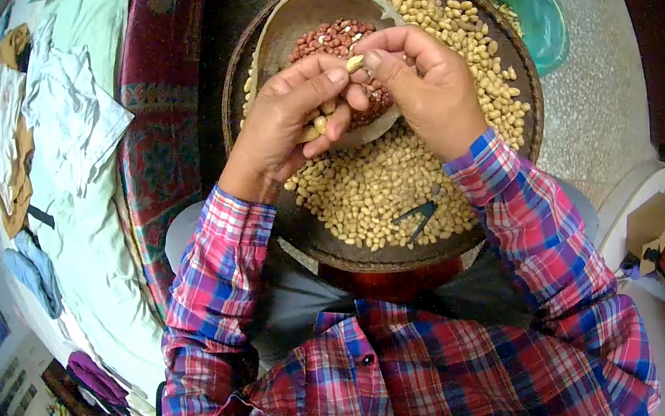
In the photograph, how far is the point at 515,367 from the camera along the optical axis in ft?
0.557

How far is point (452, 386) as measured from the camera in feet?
0.576

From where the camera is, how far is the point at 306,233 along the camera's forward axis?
442 millimetres

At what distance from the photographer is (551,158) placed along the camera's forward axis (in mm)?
607

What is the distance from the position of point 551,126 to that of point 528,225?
2.209ft

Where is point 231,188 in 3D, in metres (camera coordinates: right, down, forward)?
(-0.087, -0.016, 0.223)

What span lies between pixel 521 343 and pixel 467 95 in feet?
0.733

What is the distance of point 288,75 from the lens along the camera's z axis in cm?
21.2

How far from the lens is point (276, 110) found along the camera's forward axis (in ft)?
0.628

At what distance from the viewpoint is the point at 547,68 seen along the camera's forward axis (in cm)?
33.3

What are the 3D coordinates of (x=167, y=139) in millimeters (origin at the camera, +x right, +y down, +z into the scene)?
(-249, -99, 344)

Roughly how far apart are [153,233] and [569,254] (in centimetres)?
48.9

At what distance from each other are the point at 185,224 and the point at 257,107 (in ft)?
0.671

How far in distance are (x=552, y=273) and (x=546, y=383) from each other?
0.104 metres

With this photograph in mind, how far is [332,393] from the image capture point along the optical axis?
202 mm

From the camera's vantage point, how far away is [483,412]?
141 mm

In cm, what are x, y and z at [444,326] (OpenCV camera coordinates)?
(12.0, 13.2, 26.1)
